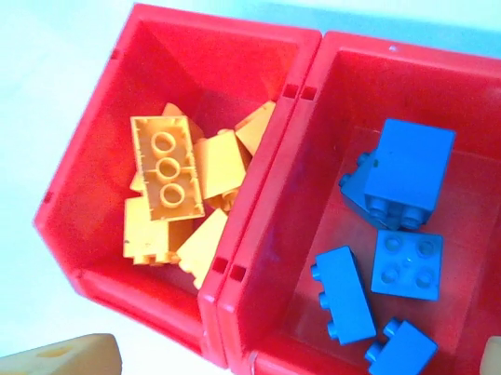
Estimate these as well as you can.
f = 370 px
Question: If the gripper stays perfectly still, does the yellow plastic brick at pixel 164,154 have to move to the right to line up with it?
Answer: Yep

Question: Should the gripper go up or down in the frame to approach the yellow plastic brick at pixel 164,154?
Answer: up

